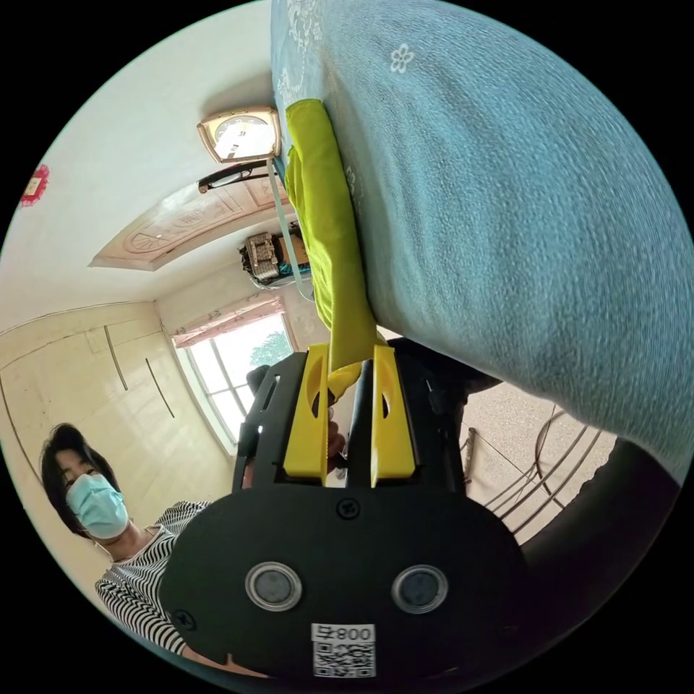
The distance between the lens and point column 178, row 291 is 2.98 meters.
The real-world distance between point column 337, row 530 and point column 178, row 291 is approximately 4.58 meters.
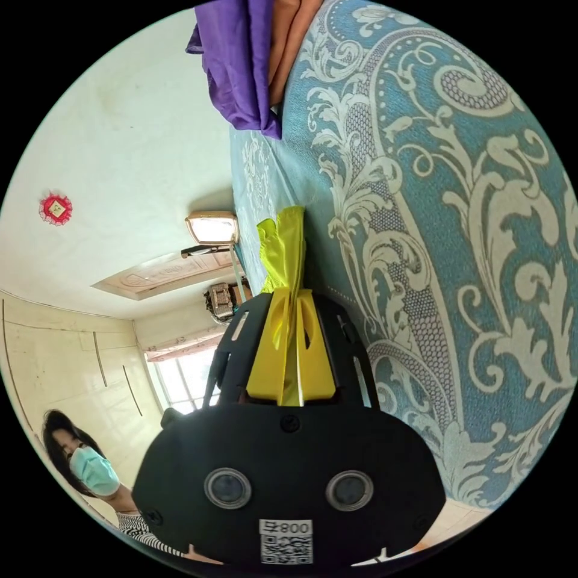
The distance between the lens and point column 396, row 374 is 0.11 meters.
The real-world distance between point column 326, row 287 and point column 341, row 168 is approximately 0.14 meters.
